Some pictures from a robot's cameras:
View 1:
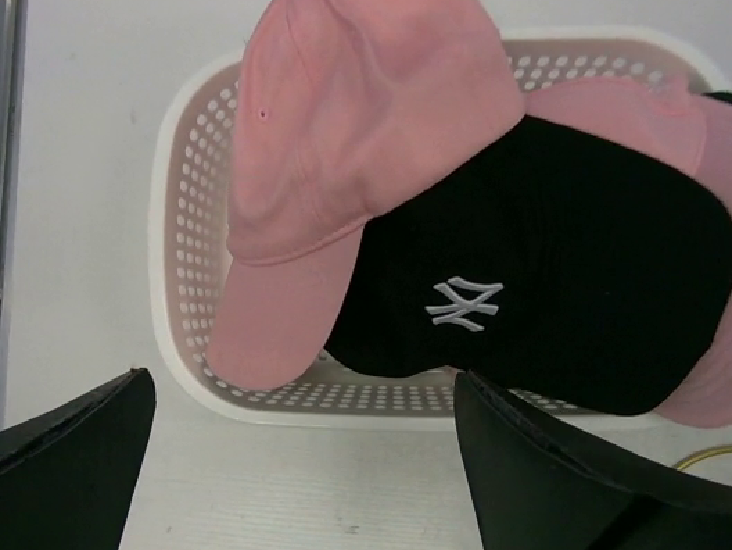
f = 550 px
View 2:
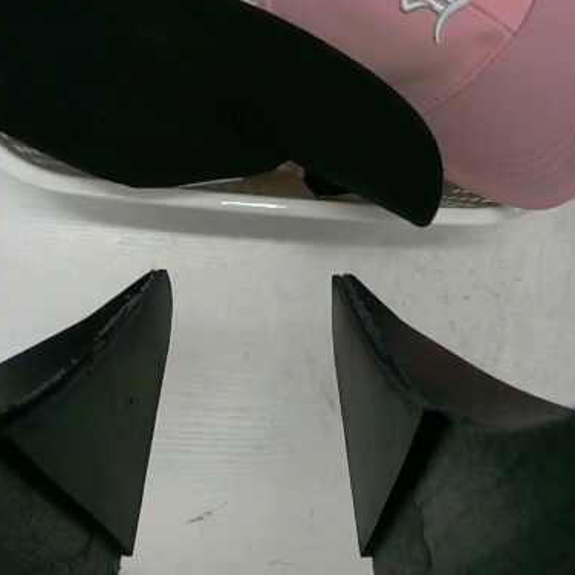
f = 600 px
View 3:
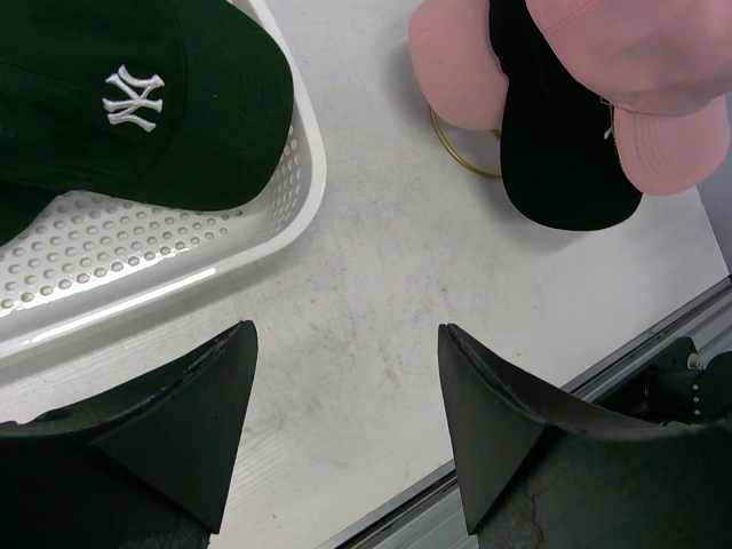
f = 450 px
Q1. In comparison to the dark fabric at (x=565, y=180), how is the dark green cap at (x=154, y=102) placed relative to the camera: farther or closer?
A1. closer

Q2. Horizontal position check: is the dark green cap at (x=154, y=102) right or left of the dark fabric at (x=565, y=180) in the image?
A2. left

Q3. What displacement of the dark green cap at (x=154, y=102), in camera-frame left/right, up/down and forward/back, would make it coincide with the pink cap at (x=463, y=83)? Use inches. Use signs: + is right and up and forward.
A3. [+8.3, +2.5, +4.7]

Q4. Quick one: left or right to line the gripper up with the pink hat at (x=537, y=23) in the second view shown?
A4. right

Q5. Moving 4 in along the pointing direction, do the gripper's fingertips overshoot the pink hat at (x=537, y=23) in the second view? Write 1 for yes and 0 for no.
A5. 0

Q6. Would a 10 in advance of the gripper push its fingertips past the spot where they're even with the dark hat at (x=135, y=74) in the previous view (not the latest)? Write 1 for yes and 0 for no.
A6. 1

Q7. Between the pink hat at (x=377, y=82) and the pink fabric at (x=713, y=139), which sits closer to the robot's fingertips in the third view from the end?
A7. pink hat

